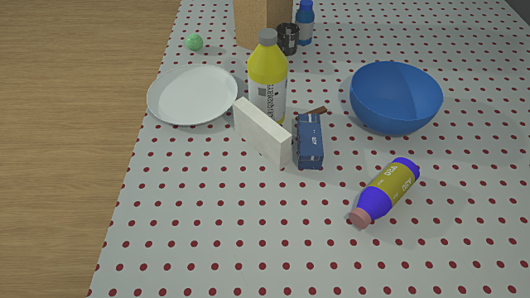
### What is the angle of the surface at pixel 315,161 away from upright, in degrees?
0°

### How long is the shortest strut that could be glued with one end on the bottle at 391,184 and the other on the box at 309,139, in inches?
3.1 inches

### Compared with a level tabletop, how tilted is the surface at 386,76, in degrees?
72°

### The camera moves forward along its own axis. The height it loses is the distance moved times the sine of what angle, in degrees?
51°

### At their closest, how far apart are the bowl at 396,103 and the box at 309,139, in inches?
2.5 inches

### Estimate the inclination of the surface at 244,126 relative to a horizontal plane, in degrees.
90°

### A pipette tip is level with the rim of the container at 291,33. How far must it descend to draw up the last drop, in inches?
2.1 inches

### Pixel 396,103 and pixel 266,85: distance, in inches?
11.3 inches

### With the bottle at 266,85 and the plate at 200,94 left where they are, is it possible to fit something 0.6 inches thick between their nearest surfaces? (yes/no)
yes

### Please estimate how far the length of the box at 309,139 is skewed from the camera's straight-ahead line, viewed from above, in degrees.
2°

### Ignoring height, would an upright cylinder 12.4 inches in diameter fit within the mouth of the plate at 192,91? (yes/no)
no

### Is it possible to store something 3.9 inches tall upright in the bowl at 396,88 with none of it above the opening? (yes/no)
no

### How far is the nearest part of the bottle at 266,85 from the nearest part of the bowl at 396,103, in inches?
4.6 inches

